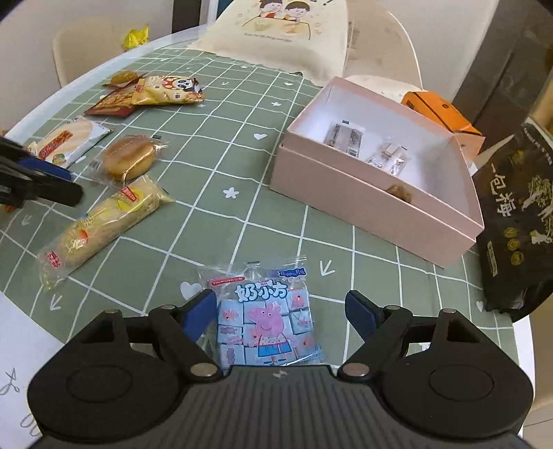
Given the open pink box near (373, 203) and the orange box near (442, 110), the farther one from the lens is the orange box.
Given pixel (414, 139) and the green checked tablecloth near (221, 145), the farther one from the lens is pixel (414, 139).
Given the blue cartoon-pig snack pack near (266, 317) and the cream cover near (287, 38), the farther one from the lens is the cream cover.
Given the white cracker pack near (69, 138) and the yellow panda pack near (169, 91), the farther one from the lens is the yellow panda pack.
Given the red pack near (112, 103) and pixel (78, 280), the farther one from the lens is the red pack near (112, 103).
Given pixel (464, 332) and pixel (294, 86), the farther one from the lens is pixel (294, 86).
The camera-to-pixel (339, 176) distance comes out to 19.6 cm.
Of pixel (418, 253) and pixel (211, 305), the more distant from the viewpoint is pixel (418, 253).
